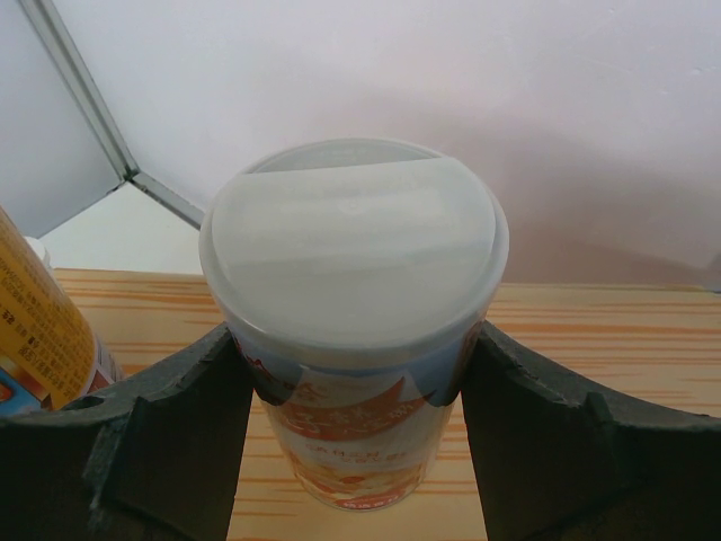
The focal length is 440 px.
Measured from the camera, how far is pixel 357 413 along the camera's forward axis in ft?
0.309

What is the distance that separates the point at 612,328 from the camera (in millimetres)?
219

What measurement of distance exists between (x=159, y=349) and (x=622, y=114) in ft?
0.877

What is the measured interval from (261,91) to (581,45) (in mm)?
280

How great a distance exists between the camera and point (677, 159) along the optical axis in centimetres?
23.4

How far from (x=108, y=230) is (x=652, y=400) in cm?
70.9

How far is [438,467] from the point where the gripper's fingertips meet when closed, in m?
0.076

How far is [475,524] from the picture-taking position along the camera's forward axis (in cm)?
16.4

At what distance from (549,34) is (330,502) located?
247 millimetres

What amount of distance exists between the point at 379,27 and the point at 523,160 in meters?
0.130

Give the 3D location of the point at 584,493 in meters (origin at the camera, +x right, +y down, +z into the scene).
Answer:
(0.032, 0.033, 0.064)

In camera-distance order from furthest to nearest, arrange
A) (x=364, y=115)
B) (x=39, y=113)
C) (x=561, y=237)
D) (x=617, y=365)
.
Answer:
(x=39, y=113), (x=364, y=115), (x=561, y=237), (x=617, y=365)

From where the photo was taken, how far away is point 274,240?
9.0cm

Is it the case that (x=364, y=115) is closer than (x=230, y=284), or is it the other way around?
(x=230, y=284)

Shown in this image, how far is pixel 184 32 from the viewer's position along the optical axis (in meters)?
0.420

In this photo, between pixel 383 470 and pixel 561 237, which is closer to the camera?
pixel 383 470

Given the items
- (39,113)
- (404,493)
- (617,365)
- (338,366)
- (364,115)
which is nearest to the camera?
(338,366)

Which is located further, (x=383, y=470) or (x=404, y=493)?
(x=404, y=493)

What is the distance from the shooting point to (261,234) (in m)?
0.091

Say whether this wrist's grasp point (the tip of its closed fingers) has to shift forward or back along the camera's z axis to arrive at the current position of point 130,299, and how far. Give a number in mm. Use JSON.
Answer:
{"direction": "forward", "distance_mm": 73}

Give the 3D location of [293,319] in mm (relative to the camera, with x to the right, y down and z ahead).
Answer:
(-13, 9, 79)

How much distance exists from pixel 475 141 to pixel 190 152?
0.423 meters

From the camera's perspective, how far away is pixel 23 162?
63.8cm

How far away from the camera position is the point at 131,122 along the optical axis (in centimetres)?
64.6

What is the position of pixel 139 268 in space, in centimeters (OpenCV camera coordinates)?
(-32.0, -0.2, 62.2)

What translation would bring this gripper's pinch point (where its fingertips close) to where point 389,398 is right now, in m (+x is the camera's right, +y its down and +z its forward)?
(0.007, 0.010, -0.058)

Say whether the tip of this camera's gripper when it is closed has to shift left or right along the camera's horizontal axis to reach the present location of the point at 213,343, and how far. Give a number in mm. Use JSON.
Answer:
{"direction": "left", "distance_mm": 36}
